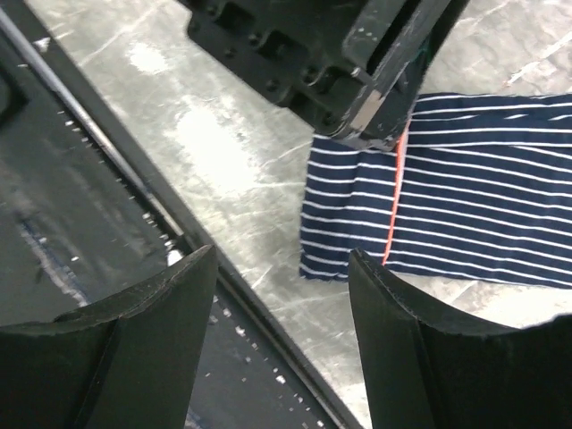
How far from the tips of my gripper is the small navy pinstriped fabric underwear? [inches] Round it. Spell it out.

Four inches

